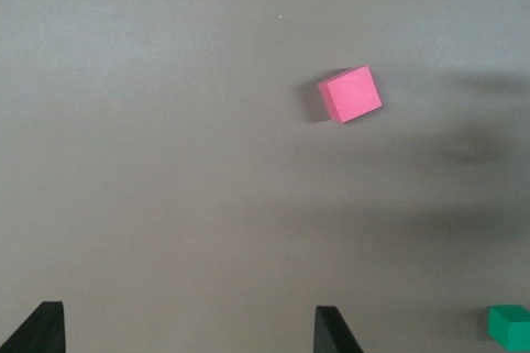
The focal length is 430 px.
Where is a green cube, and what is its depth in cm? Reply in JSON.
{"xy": [516, 327], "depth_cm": 64.3}
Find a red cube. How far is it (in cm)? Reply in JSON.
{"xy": [351, 95], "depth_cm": 57.5}
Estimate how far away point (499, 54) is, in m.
0.616
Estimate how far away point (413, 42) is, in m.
0.616
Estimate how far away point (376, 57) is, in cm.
62.1
